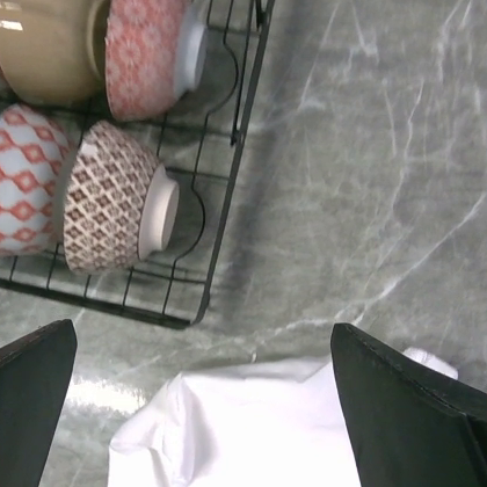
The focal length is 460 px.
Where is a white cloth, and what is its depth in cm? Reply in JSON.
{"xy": [234, 466], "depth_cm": 38.9}
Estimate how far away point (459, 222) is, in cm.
38.2
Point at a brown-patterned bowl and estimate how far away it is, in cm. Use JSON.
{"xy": [121, 194], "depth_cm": 30.3}
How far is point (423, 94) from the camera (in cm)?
38.7
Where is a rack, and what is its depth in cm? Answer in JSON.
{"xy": [198, 138], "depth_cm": 40.8}
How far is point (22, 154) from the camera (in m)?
0.308
